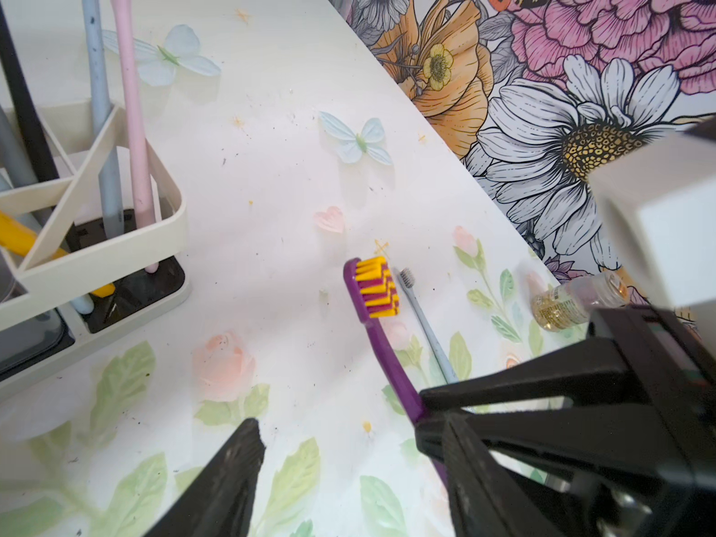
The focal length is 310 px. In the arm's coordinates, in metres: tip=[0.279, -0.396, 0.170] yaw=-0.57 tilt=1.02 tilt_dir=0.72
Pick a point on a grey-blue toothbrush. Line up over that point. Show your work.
Grey-blue toothbrush: at (428, 325)
Spot straight below the gripper: (264, 438)
Gap right in the picture: about 0.162 m
Gap up in the picture: about 0.103 m
Picture right, in the arm's axes = (cos(yaw), sin(yaw)) = (cos(-0.57), sin(-0.57)) = (0.842, -0.540)
Picture up, in the arm's axes = (-sin(yaw), cos(yaw)) = (0.540, 0.842)
Move = gap right * picture right + gap up * picture up = 0.162 * (0.842, -0.540) + 0.103 * (0.540, 0.842) = (0.192, -0.001) m
New position = tip + move = (0.279, -0.396) + (0.192, -0.001) = (0.471, -0.397) m
Length of the move = sqrt(0.192^2 + (-0.001)^2) = 0.192 m
Lined up already (within 0.02 m)? 0.192 >= 0.02, so no
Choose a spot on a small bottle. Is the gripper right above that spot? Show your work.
Small bottle: at (561, 305)
Spot straight below the gripper: (264, 438)
Gap right in the picture: about 0.350 m
Gap up in the picture: about 0.140 m
Picture right, in the arm's axes = (cos(yaw), sin(yaw)) = (cos(-0.57), sin(-0.57)) = (0.842, -0.540)
Picture up, in the arm's axes = (-sin(yaw), cos(yaw)) = (0.540, 0.842)
Move = gap right * picture right + gap up * picture up = 0.350 * (0.842, -0.540) + 0.140 * (0.540, 0.842) = (0.370, -0.071) m
New position = tip + move = (0.279, -0.396) + (0.370, -0.071) = (0.649, -0.467) m
Length of the move = sqrt(0.370^2 + (-0.071)^2) = 0.377 m
Lined up (within 0.02 m)? 0.377 >= 0.02, so no
